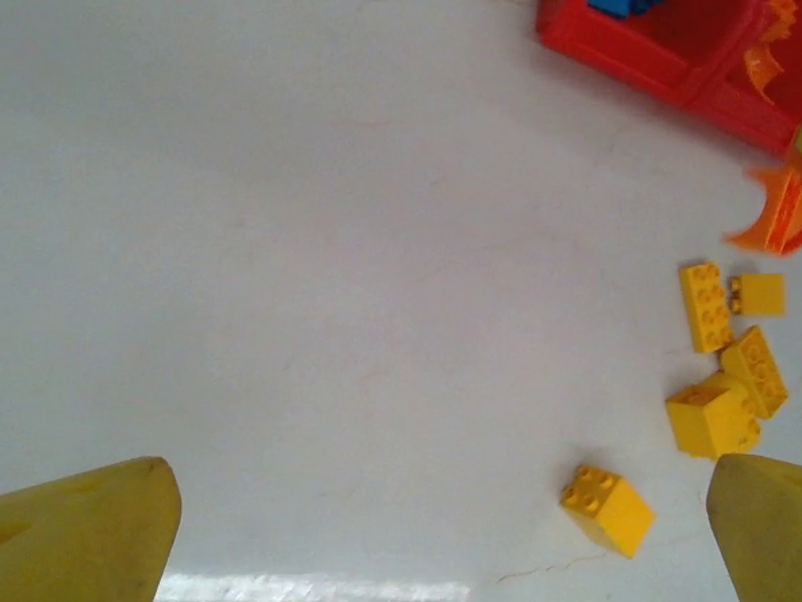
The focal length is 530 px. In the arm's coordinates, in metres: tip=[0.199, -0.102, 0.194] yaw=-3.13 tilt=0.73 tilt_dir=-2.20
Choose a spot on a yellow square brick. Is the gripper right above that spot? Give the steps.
Yellow square brick: pixel (755, 292)
Where the gripper would land: (262, 398)
Error right in the picture ~ 0.352 m
Error up in the picture ~ 0.061 m
Picture right, in the arm's axes = (cos(yaw), sin(yaw)) = (cos(-3.13), sin(-3.13)) = (-1.000, -0.012)
Picture up, in the arm's axes = (-sin(yaw), cos(yaw)) = (0.012, -1.000)
Move = error right * picture right + error up * picture up = 0.352 * (-1.000, -0.012) + 0.061 * (0.012, -1.000) = (-0.351, -0.065) m
Target = tip + move = (0.199, -0.102) + (-0.351, -0.065) = (-0.152, -0.167) m
Distance to move = sqrt((-0.351)**2 + (-0.065)**2) = 0.357 m
Lined up (within 0.02 m)? 0.357 >= 0.02, so no
